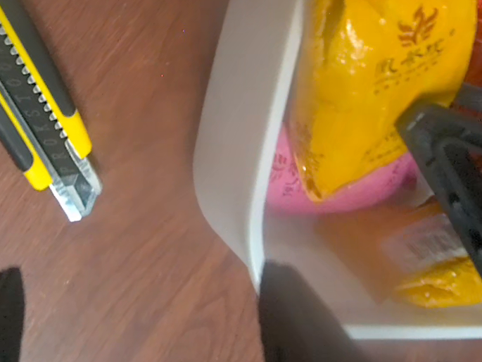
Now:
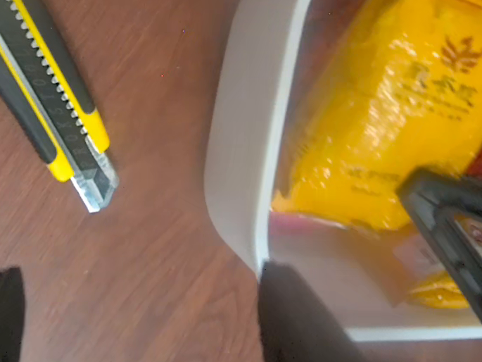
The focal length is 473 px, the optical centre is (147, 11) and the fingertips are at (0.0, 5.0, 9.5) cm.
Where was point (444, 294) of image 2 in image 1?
[431, 291]
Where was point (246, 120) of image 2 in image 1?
[240, 114]
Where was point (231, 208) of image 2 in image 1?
[225, 208]
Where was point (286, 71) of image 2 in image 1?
[288, 55]
